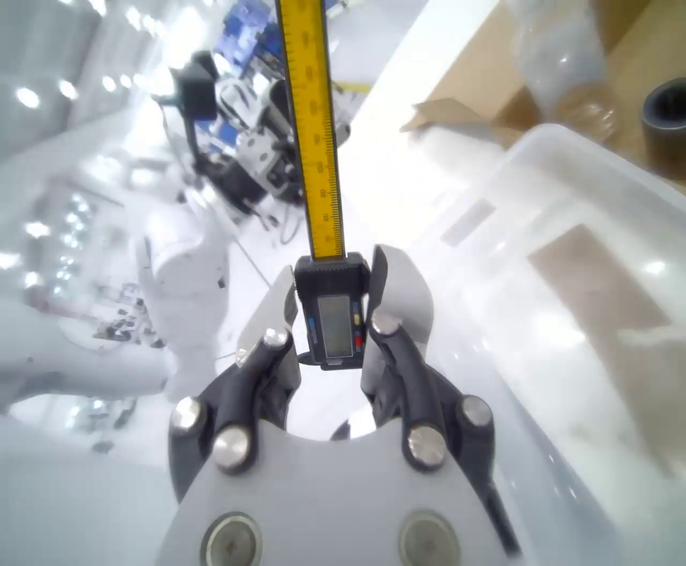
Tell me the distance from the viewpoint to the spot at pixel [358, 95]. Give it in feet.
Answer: 8.8 feet
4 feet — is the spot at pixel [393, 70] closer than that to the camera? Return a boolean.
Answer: true
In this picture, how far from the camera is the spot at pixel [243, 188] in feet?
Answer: 1.0 feet
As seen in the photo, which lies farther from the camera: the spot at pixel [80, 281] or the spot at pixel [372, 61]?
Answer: the spot at pixel [80, 281]
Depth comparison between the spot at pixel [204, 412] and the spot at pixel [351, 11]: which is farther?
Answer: the spot at pixel [351, 11]
